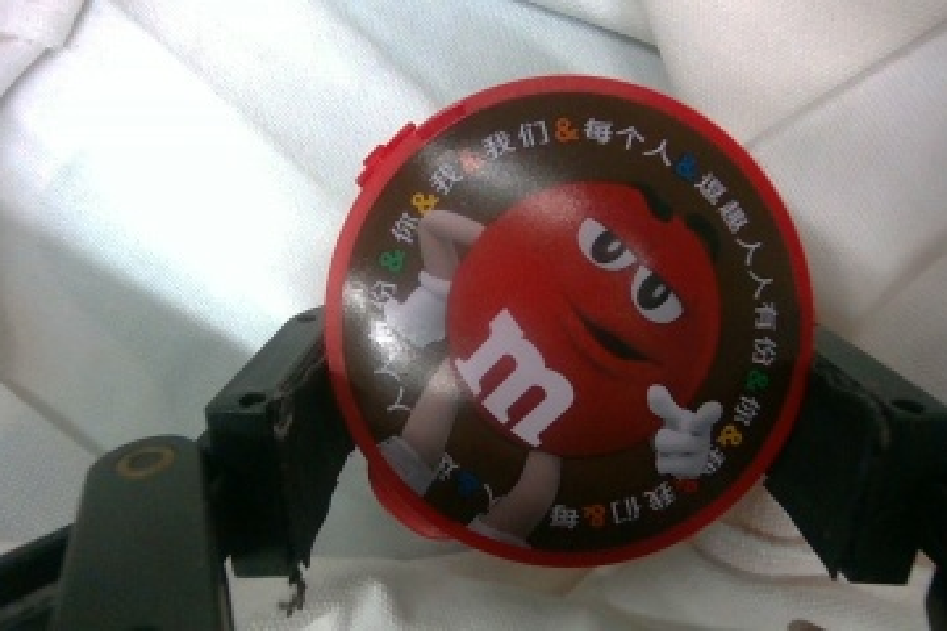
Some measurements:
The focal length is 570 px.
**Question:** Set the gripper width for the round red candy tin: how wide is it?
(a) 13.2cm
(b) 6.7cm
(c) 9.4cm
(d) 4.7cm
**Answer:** b

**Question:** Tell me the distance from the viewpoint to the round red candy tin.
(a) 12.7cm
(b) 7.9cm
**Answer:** b

